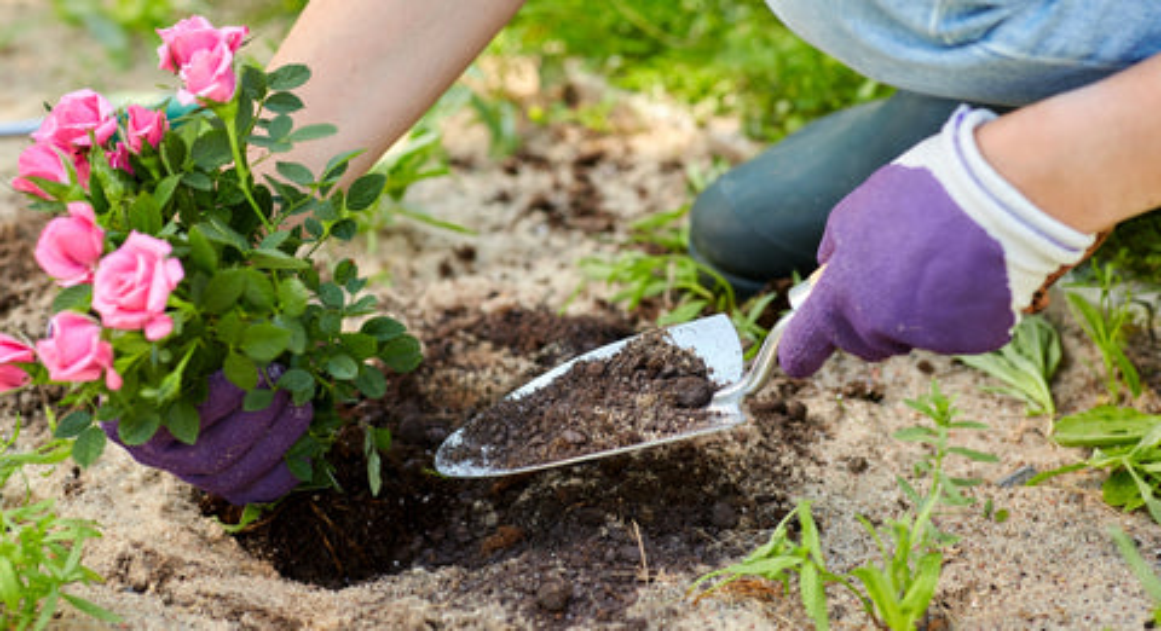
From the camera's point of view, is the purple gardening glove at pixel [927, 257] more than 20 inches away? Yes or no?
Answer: yes
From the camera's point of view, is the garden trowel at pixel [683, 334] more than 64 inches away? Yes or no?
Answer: no
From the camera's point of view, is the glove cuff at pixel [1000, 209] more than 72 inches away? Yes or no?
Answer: no
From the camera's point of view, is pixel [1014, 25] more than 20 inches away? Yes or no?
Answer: yes
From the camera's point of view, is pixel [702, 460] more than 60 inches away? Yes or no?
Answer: no
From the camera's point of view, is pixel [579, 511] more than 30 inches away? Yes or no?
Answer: yes
